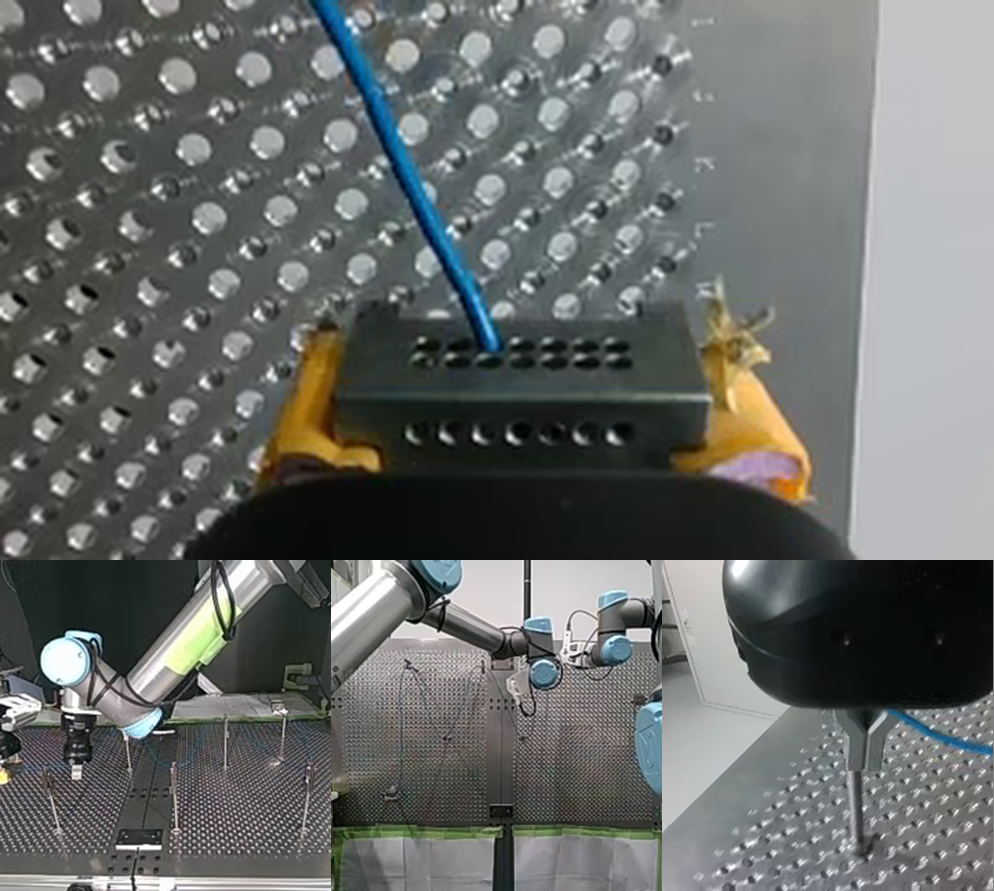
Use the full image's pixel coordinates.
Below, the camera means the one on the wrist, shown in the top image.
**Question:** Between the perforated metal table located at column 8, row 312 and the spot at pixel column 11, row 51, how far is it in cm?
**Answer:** ~8.3cm

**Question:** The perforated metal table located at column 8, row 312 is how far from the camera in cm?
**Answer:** ~33.0cm

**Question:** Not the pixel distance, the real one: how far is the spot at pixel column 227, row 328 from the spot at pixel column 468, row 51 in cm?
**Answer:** ~11.8cm

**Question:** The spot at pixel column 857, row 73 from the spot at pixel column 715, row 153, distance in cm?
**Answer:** ~5.0cm

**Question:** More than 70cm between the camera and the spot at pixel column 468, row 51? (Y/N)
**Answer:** N

